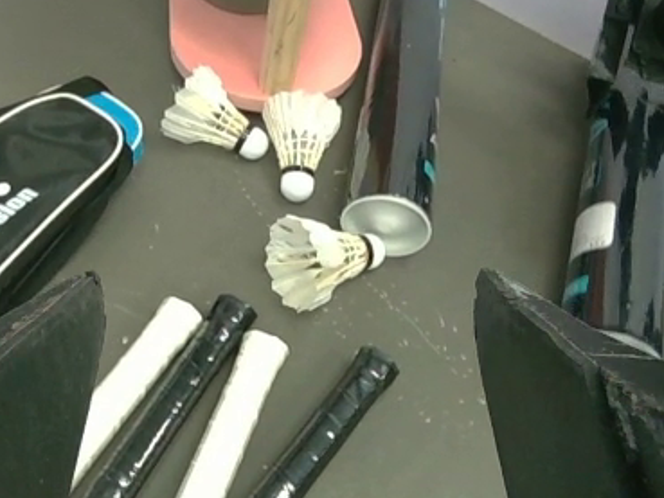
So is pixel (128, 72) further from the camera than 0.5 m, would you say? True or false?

True.

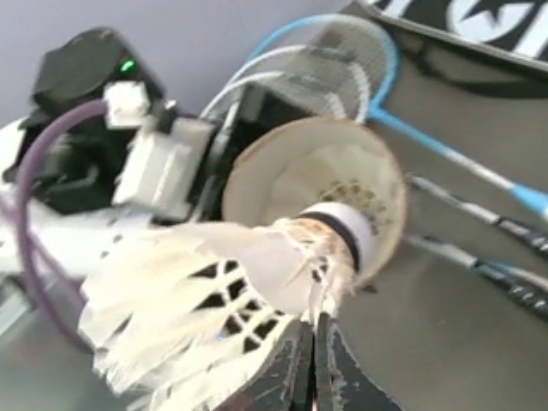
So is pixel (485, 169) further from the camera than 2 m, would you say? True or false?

False.

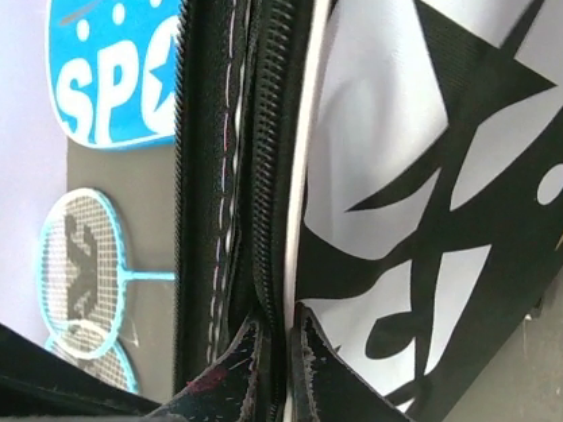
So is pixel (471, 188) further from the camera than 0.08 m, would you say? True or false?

True.

